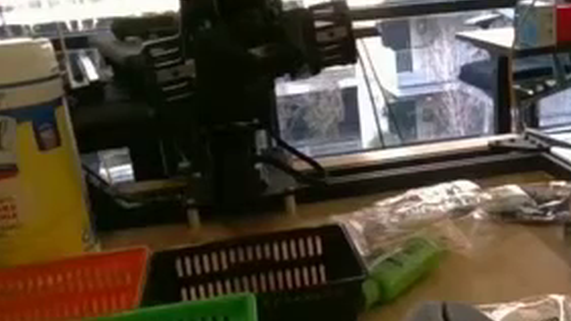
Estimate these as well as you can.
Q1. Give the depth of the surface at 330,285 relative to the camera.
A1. 43.3 cm

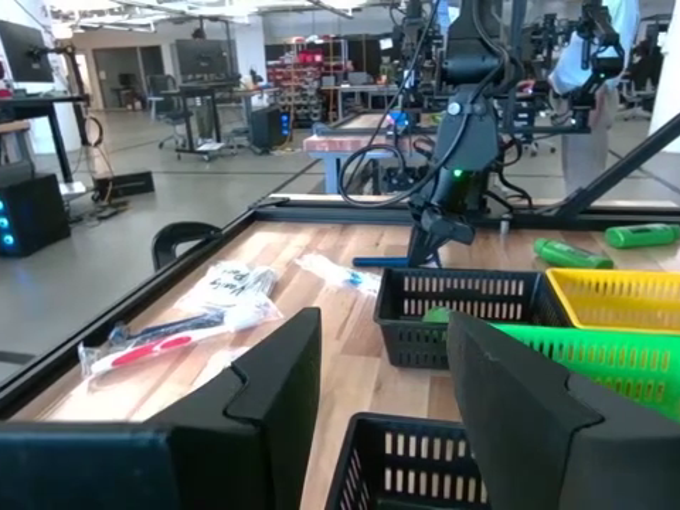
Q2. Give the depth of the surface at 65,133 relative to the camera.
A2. 367.3 cm

